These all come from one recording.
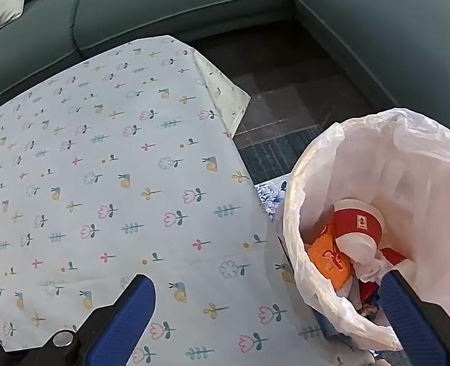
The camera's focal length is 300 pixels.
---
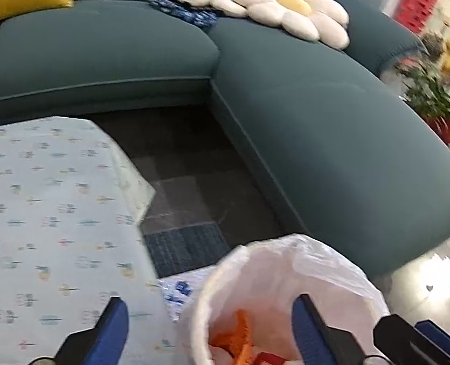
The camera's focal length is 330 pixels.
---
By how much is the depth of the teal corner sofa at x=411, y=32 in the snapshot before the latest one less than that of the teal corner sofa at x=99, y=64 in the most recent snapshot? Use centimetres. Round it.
34 cm

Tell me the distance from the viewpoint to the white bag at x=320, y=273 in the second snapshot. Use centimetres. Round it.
roughly 40 cm

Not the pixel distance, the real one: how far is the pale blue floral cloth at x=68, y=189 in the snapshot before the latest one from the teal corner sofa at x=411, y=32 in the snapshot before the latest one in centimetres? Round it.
roughly 68 cm

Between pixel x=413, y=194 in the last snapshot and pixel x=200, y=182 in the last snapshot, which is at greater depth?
pixel x=200, y=182 in the last snapshot

